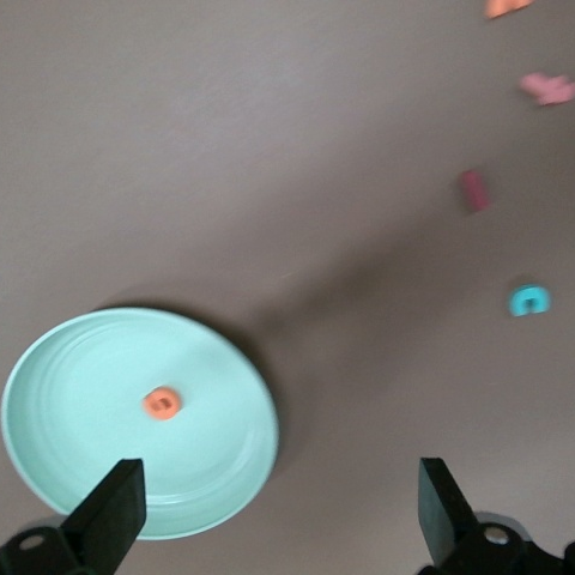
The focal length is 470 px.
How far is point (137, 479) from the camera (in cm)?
14.5
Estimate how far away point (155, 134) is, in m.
0.301
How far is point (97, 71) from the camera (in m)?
0.289
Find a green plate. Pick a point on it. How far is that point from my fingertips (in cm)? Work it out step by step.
Where the fingertips would meet: at (283, 468), depth ≈ 16.4 cm
Green plate: at (73, 416), depth ≈ 35.4 cm
Ahead = object depth - fingertip depth = 35.4 - 16.4 = 19.0 cm
Right of the fingertips ≈ -17.3 cm
Down from the fingertips ≈ 3.3 cm
Distance = sqrt(ahead^2 + right^2 + down^2) = sqrt(19.0^2 + (-17.3)^2 + 3.3^2) = 25.9 cm
